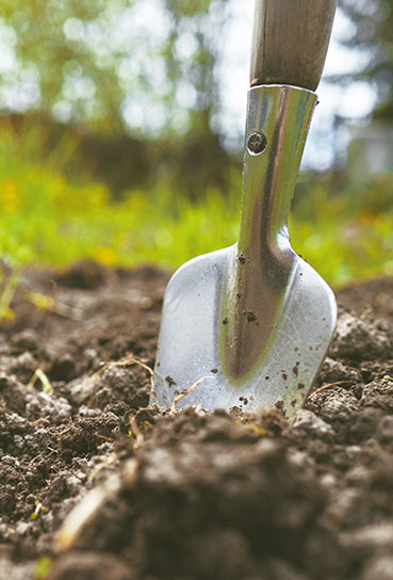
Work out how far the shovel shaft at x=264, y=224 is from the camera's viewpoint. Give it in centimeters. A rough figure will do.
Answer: 35 centimeters.
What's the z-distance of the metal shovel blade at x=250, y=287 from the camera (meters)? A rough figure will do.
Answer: 0.36 meters.
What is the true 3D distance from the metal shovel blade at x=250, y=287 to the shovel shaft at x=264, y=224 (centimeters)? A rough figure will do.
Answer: 3 centimeters.
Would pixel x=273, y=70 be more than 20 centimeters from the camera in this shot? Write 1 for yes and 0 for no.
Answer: 1
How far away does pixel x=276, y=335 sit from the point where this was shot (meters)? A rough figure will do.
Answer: 0.34 meters.
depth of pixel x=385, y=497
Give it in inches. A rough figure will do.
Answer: 10 inches.
